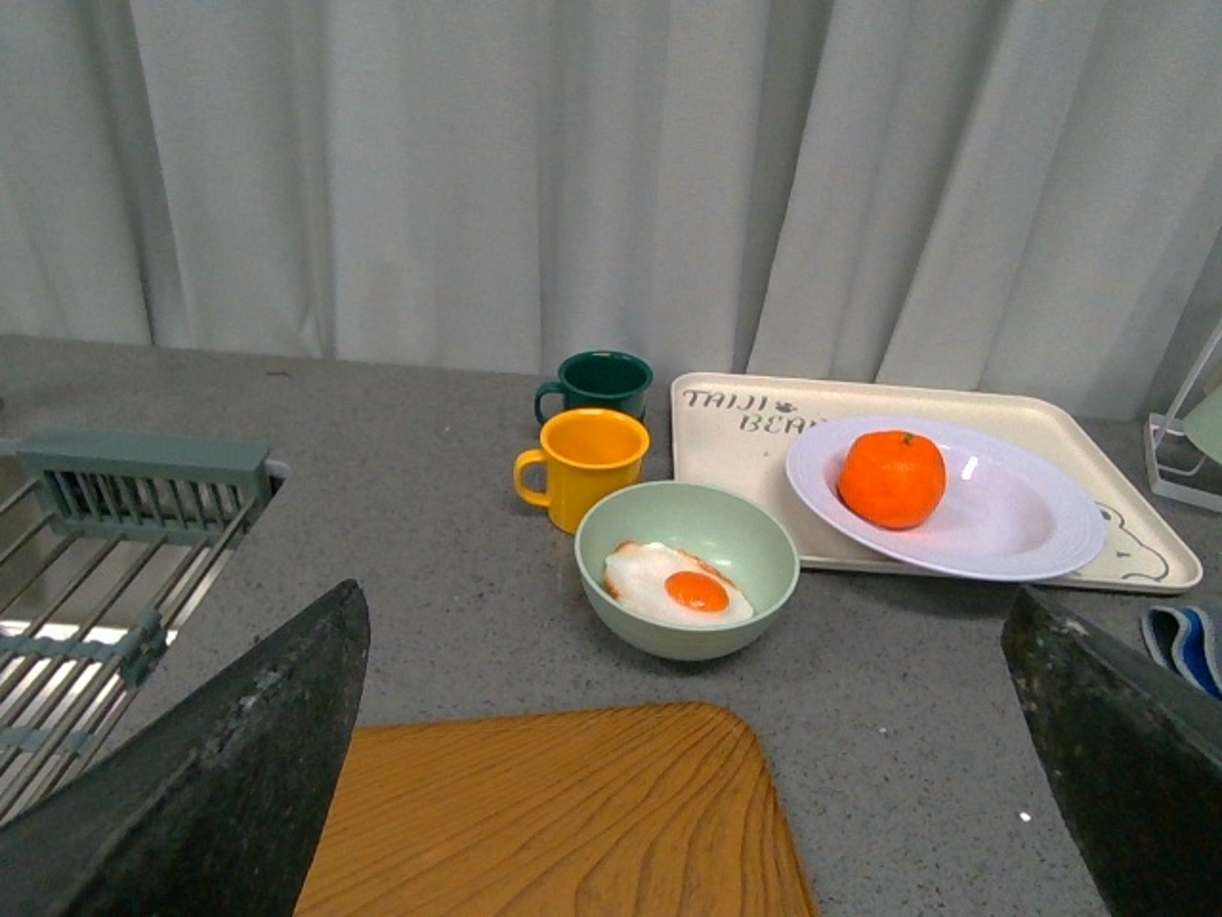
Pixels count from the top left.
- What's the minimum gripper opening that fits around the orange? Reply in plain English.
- My estimate is 2.7 in.
